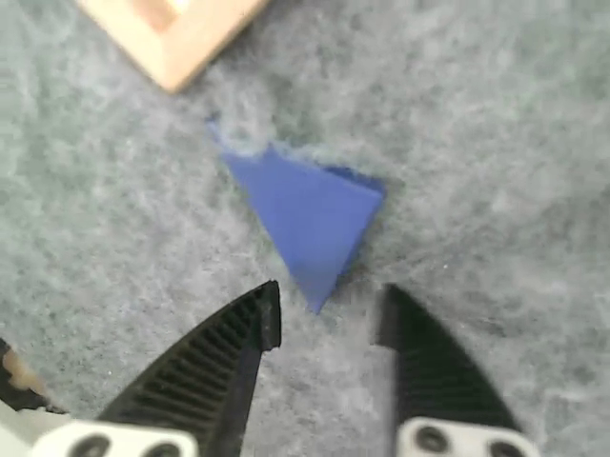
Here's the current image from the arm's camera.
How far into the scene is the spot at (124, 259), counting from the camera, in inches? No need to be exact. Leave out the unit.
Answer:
6
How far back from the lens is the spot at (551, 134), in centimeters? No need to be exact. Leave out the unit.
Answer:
10
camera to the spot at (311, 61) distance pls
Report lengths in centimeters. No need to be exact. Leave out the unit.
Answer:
10
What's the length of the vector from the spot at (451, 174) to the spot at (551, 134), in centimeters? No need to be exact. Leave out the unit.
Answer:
2
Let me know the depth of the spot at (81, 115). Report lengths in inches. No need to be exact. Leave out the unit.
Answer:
5
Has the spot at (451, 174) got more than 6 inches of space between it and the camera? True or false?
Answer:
false
